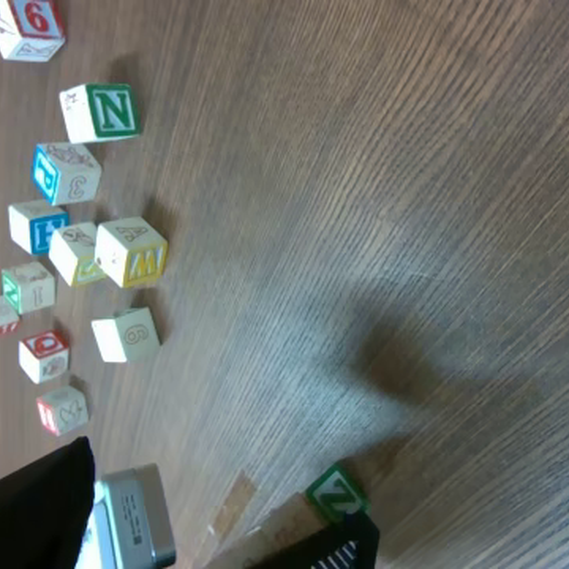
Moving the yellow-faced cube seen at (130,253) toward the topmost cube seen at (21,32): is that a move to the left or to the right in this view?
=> Left.
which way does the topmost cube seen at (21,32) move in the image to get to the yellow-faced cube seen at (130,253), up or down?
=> Down.
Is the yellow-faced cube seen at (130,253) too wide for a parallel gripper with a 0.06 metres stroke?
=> No.
